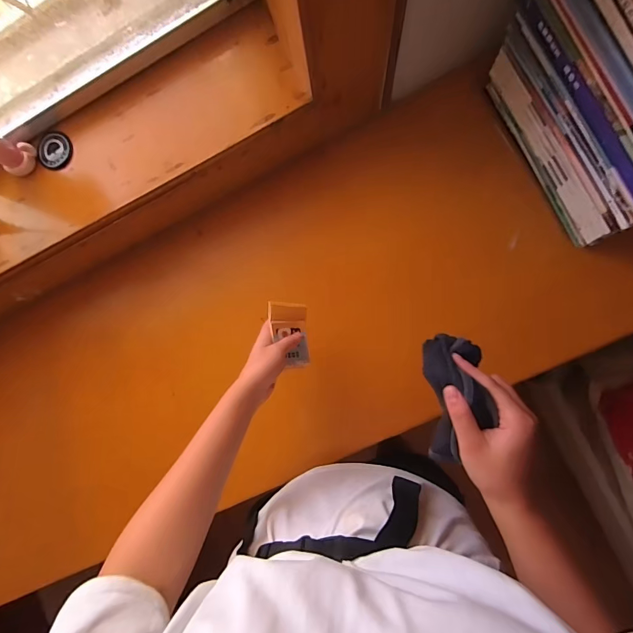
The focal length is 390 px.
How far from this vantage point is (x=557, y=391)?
1.020 metres

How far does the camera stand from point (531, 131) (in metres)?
0.595

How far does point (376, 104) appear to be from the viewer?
64.1cm

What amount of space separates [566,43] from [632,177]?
0.557 ft

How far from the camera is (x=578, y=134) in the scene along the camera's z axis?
0.508 metres

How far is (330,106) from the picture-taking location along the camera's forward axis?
580mm

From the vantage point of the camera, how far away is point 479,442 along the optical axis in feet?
1.199

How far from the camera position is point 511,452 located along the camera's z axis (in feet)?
1.169

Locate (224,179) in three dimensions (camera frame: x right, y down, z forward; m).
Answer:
(-0.148, -0.216, 0.617)

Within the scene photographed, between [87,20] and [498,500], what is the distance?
0.929 m

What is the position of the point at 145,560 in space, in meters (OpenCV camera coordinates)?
(-0.164, 0.233, 0.349)

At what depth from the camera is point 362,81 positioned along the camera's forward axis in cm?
56.9

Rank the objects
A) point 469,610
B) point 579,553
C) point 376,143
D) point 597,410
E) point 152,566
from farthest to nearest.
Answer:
point 579,553 → point 597,410 → point 376,143 → point 152,566 → point 469,610

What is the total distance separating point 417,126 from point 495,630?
0.681 metres

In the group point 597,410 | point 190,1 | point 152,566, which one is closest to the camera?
point 152,566

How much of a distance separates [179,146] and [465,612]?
0.635 m

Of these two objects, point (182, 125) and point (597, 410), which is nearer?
point (182, 125)

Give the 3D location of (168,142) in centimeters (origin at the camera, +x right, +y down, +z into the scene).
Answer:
(-22.4, -26.1, 58.1)

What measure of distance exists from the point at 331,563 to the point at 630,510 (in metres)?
0.949

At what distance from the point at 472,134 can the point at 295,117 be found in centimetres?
30.0

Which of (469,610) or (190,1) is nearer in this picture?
(469,610)

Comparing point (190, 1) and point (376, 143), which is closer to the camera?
point (190, 1)

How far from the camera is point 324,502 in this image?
457mm
